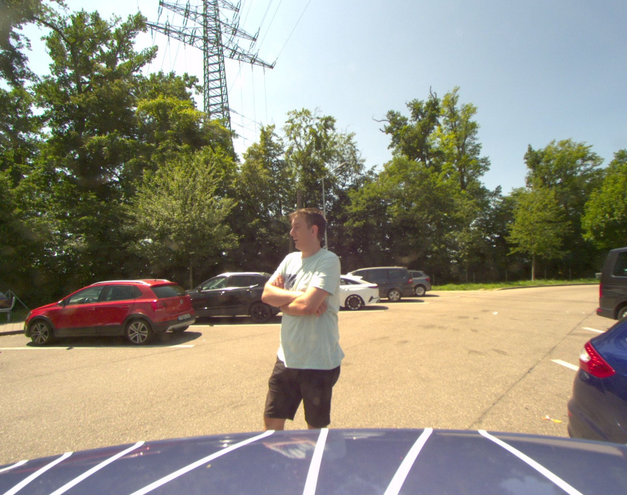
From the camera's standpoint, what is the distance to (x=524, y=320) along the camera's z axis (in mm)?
8948

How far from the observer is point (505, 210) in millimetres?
35427

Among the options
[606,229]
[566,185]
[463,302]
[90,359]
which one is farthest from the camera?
[566,185]

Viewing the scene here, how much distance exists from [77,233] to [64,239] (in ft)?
5.63

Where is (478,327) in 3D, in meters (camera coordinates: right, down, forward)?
(4.59, 2.23, 8.16)

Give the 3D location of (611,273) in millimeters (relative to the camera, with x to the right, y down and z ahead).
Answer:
(6626, 568, 6505)

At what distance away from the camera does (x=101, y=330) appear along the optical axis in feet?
22.9

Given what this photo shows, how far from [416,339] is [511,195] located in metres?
43.4

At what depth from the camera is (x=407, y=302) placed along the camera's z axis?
15.0 m

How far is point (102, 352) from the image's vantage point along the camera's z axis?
6920 mm

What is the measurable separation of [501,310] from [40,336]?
1416cm

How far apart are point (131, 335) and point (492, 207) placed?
41.3m

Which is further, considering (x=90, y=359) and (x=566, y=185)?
(x=566, y=185)

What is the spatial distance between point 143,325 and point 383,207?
2809cm

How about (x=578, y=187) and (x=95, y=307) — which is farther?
(x=578, y=187)

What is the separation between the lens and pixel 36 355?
6882 millimetres

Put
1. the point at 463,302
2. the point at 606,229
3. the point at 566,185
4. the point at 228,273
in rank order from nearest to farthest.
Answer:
1. the point at 463,302
2. the point at 228,273
3. the point at 606,229
4. the point at 566,185

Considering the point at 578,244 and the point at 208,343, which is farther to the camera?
the point at 578,244

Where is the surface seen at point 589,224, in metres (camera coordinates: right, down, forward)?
(24.04, -1.96, 25.98)

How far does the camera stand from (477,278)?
3316 centimetres

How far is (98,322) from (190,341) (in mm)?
2001

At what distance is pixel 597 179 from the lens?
41243 mm

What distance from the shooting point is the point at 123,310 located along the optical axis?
22.7ft
